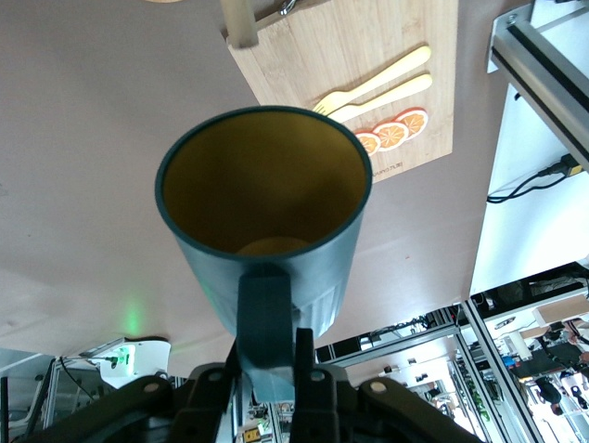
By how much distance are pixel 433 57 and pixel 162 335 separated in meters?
0.961

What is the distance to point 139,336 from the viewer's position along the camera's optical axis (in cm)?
99.1

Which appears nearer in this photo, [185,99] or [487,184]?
[185,99]

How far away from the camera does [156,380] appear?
112mm

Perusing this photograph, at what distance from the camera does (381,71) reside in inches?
16.84

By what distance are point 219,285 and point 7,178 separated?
473 millimetres

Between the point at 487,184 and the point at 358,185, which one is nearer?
the point at 358,185

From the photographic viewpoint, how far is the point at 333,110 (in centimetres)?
45.9

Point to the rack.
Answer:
(239,22)

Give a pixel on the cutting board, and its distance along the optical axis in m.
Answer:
[369,36], 0.389 m

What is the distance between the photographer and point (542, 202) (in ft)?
2.846

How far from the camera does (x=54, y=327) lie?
82.6 centimetres

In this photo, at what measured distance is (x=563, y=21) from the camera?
0.453 metres

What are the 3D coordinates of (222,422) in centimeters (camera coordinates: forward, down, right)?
(9.3, 5.3, -1.9)

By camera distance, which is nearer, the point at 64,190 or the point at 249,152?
the point at 249,152

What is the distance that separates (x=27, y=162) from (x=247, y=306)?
1.529 feet

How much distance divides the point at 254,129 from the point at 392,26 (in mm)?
297

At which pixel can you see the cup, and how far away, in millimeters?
(266, 194), 194 millimeters

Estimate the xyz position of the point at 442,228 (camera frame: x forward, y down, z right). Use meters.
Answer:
(0.859, 0.018, 0.357)

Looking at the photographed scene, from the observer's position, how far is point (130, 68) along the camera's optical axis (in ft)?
1.237
